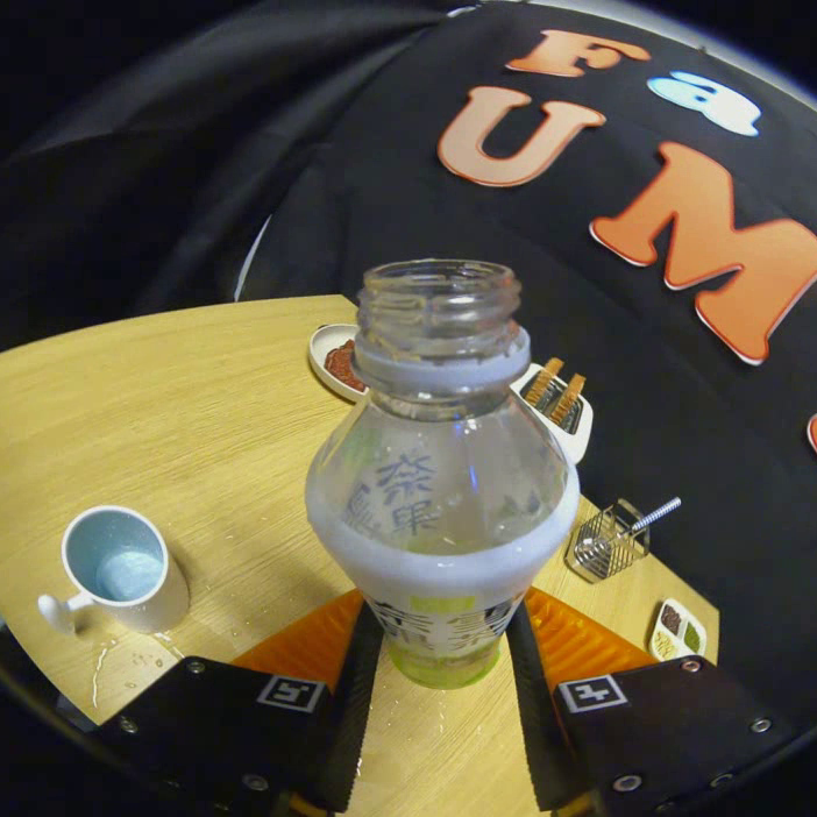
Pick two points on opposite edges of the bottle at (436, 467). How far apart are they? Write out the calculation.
Real size ≈ 5.9 cm
Endpoints: (330, 436), (576, 509)
Size in pixels = √((576 - 330)² + (509 - 436)²) = 257 px
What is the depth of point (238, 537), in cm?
30.3
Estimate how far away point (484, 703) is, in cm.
27.0
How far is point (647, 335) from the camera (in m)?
0.515
